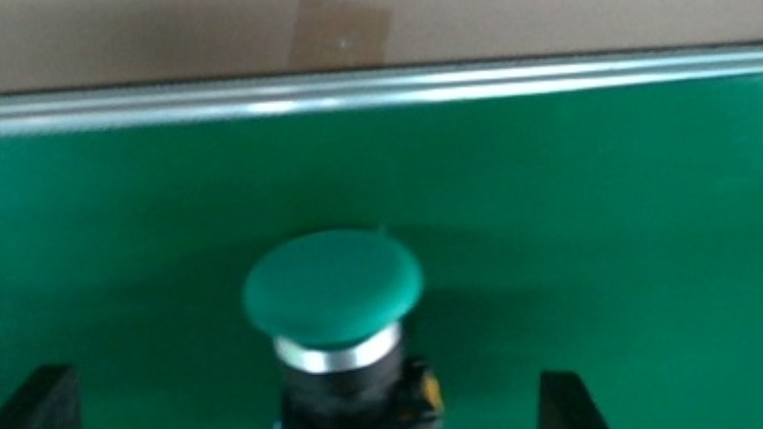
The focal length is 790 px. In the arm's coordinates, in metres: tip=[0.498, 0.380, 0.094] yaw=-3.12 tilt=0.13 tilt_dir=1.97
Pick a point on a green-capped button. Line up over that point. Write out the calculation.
Green-capped button: pixel (332, 286)
Going straight down, the gripper lands at: (315, 375)
Offset right in the image ≈ 0.004 m
Offset up in the image ≈ 0.016 m
Image right, in the arm's axes = (cos(yaw), sin(yaw)) = (cos(-3.12), sin(-3.12)) = (-1.000, -0.022)
Image up, in the arm's axes = (-sin(yaw), cos(yaw)) = (0.022, -1.000)
Move = offset right × image right + offset up × image up = 0.004 × (-1.000, -0.022) + 0.016 × (0.022, -1.000) = (-0.004, -0.016) m
Goal = tip + move = (0.498, 0.380) + (-0.004, -0.016) = (0.494, 0.364) m
Length of the move = √((-0.004)² + (-0.016)²) = 0.016 m
Lined up to begin with (within 0.02 m)? 0.016 < 0.02, so yes
